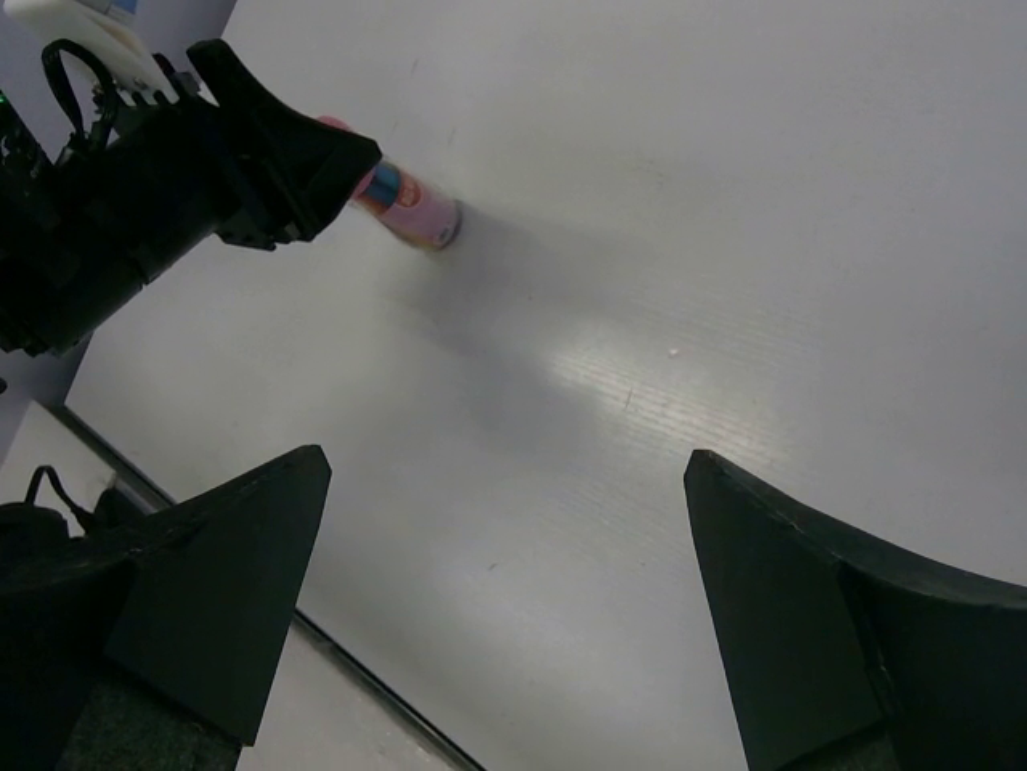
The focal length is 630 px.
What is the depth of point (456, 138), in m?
0.49
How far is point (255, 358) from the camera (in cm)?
54.8
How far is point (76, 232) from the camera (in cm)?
26.1
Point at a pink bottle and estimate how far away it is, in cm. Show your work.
Location: (411, 208)
Endpoints: (393, 234), (424, 183)
Size in the image = √((424 − 393)² + (234 − 183)²) = 60 px
Physical size ≈ 4.1 cm
Distance from the camera = focal length × physical size / size in the image = 630 × 4.1 / 60 = 43.0 cm
